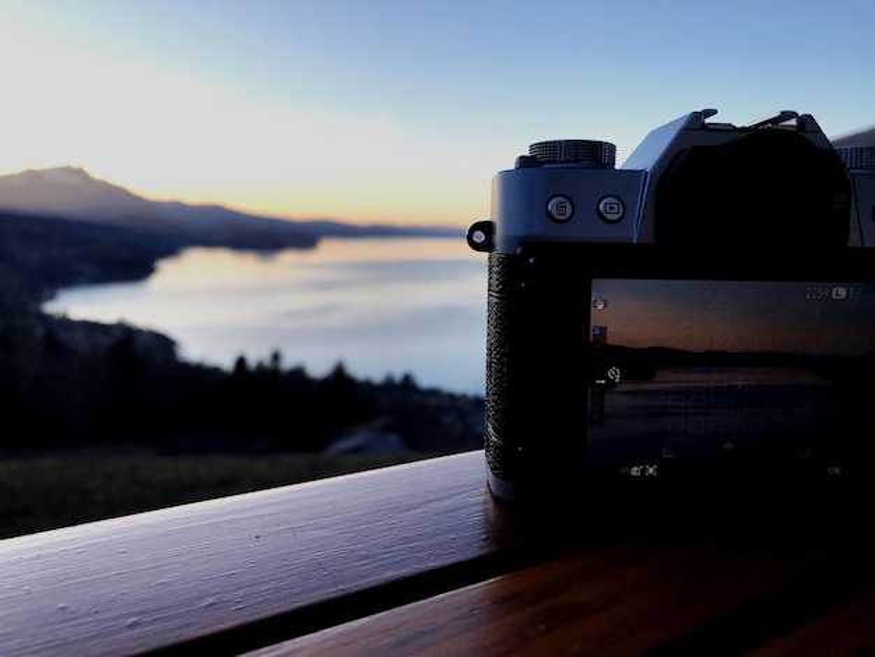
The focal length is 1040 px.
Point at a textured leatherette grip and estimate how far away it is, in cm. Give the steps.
Pixel: (502, 365)
Edges: (502, 256), (502, 477)
Apparent size = 477 − 256 = 221 px
True size ≈ 4.7 cm
Distance = focal length × true size ÷ apparent size = 1040 × 4.7 ÷ 221 = 22.1 cm
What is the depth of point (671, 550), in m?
0.206
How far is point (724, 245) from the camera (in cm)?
21.2
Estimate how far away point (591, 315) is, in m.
0.211
